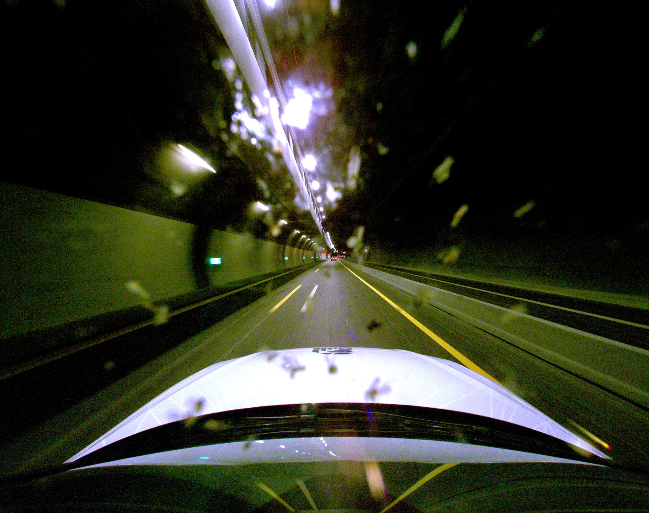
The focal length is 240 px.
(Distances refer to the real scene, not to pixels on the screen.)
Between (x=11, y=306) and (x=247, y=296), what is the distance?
5777 mm

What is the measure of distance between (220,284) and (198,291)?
8.72ft

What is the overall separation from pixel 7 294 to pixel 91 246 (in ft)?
6.46

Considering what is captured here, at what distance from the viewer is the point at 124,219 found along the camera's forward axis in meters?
7.33

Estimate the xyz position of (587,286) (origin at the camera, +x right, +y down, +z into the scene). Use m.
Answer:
(10.35, 1.24, 9.73)

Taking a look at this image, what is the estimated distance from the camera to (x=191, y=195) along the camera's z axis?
9806mm

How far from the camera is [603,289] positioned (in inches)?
359

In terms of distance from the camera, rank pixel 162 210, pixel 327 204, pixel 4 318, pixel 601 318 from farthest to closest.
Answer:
pixel 327 204 → pixel 162 210 → pixel 601 318 → pixel 4 318

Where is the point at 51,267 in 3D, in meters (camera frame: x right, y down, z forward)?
(-6.37, 0.27, 5.58)

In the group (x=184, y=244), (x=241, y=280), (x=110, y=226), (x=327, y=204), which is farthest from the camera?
(x=327, y=204)

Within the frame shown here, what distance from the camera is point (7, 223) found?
15.7 ft

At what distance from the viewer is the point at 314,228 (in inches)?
1214

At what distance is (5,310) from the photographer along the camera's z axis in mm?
4693

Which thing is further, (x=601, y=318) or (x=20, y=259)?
(x=601, y=318)

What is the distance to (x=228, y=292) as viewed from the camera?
1078cm

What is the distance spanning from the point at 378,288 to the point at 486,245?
10.0m

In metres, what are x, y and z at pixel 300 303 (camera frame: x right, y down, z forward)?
(-0.95, 1.58, 8.05)

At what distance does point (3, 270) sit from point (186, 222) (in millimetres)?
5840

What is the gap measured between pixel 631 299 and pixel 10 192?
16.0 m

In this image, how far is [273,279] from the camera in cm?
1665

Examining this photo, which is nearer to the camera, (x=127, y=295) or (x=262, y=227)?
(x=127, y=295)

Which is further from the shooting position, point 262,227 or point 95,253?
point 262,227

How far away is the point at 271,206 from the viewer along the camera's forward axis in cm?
1817
